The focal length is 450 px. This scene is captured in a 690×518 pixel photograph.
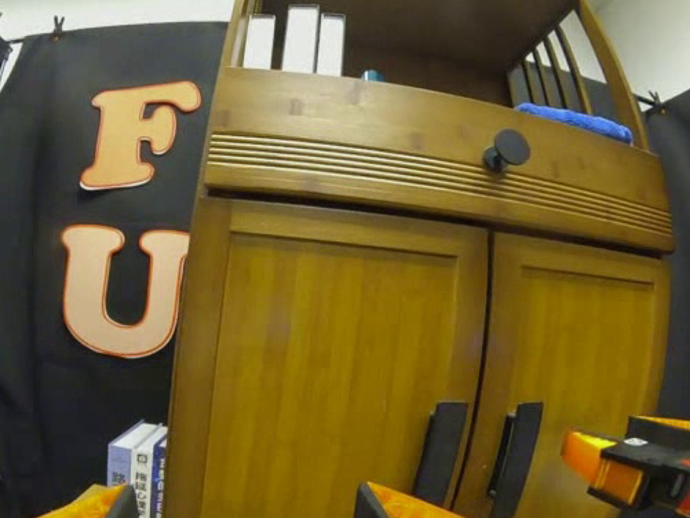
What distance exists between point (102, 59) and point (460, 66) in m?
0.872

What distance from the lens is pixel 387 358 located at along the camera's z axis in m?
0.375

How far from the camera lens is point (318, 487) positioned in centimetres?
34.6

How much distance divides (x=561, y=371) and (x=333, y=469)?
25.5cm

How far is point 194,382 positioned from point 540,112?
20.69 inches

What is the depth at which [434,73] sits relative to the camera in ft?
2.747

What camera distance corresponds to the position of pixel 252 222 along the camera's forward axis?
1.191ft

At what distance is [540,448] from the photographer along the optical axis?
0.397 metres

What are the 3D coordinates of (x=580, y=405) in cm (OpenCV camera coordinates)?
(26.9, 17.4, 41.3)

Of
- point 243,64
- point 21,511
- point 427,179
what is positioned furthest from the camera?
point 21,511

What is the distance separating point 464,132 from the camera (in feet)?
1.363

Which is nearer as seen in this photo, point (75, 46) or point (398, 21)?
point (398, 21)

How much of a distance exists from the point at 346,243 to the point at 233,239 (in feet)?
0.316

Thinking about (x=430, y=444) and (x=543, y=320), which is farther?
(x=543, y=320)

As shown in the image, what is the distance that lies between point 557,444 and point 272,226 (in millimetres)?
395

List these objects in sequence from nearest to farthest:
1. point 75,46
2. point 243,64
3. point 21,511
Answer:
1. point 243,64
2. point 21,511
3. point 75,46

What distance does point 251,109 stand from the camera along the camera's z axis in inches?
14.96

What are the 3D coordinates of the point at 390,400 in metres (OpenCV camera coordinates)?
(0.044, 0.139, 0.370)

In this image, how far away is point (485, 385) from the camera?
0.390 metres

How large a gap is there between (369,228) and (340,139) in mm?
95

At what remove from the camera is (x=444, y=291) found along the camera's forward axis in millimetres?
393

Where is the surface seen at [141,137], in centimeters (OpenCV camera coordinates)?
(-44.5, -32.0, 88.0)

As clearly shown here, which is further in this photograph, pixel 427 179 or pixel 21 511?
pixel 21 511
